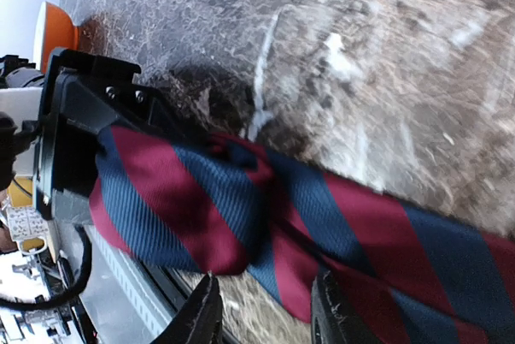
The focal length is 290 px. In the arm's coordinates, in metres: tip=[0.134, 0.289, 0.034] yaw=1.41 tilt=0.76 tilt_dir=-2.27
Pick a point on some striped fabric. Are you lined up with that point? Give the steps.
Striped fabric: pixel (228, 206)
Going straight down, the gripper lands at: (293, 269)
Error right in the image: about -0.016 m
Error up in the image: about 0.028 m
Image right, in the arm's axes = (cos(yaw), sin(yaw)) = (cos(1.41), sin(1.41)) = (0.160, 0.987)
Image up, in the arm's axes = (-sin(yaw), cos(yaw)) = (-0.987, 0.160)
Move = error right * image right + error up * image up = -0.016 * (0.160, 0.987) + 0.028 * (-0.987, 0.160) = (-0.030, -0.011) m
Target = tip + move = (0.134, 0.289) + (-0.030, -0.011) = (0.104, 0.278) m
Length of the move = sqrt((-0.030)^2 + (-0.011)^2) = 0.032 m
Lined up (within 0.02 m)? 0.032 >= 0.02, so no
